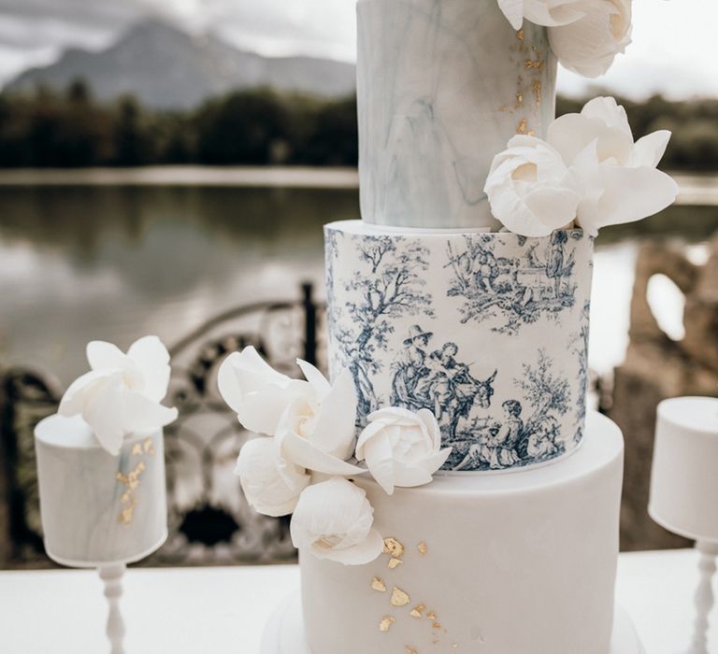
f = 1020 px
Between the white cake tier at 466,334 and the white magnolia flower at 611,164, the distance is 12.4 centimeters.
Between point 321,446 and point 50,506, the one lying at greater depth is point 50,506.
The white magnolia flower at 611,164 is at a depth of 56.0 centimeters.
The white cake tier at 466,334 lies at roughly 58.2 centimeters from the camera.
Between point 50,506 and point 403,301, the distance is 29.4 centimeters.
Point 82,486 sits 68.6 centimeters from the camera.
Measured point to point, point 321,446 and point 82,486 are 20.6 centimeters apart.
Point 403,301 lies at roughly 58.8 centimeters from the camera.
